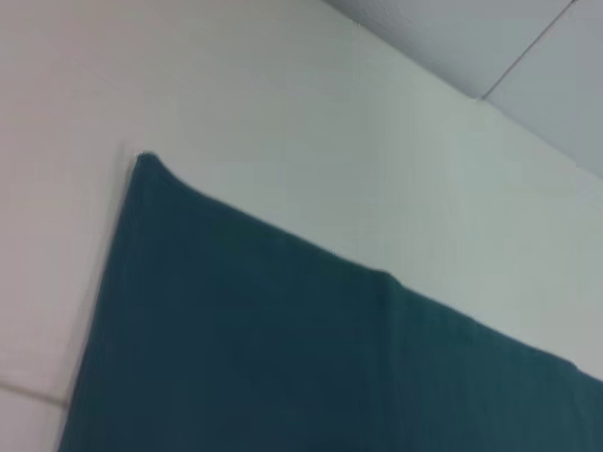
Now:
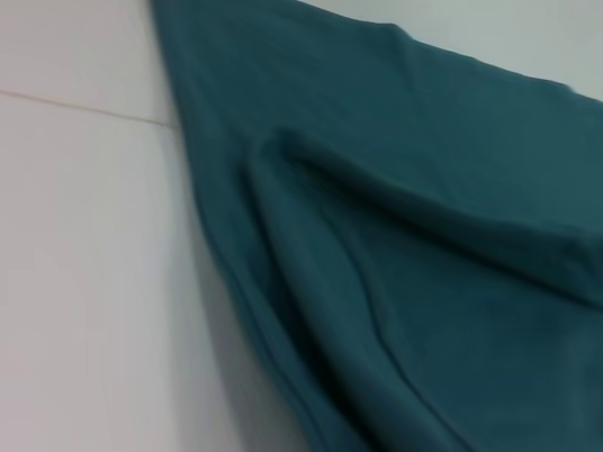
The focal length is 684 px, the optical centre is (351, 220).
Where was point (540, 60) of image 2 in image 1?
[551, 320]
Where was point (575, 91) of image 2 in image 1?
[579, 369]
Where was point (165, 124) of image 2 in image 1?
[59, 401]
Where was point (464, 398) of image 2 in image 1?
out of view
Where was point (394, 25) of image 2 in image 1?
[390, 269]
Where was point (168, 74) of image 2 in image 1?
[90, 328]
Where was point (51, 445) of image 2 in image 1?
out of view
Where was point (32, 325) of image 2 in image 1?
out of view
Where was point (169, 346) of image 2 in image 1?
out of view
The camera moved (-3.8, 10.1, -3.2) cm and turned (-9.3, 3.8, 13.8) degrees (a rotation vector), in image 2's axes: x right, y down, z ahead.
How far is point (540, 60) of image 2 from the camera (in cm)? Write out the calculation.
Same point in image 1: (551, 320)
Lens distortion: small
Without the rotation = (551, 320) rotated by (9.3, -3.8, -13.8) degrees = (507, 165)
Parallax in y = 165 - 60 = 105 px
Pixels from centre = 165 - 220 = -55 px
Depth = (focal length * move down - pixels from centre * move ahead) / parallax = (684 * 10.1 - (-55) * (-3.2)) / 105 = (6908.4 - 176) / 105 = 6732.4 / 105 = 64.1 cm
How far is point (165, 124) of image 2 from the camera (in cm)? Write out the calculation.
Same point in image 1: (59, 401)
Lens distortion: small
Without the rotation = (59, 401) rotated by (9.3, -3.8, -13.8) degrees = (55, 359)
Parallax in y = 359 - 124 = 235 px
Pixels from centre = 359 - 220 = 139 px
Depth = (focal length * move down - pixels from centre * move ahead) / parallax = (684 * 10.1 - 139 * (-3.2)) / 235 = (6908.4 - (-444.8)) / 235 = 7353.2 / 235 = 31.3 cm
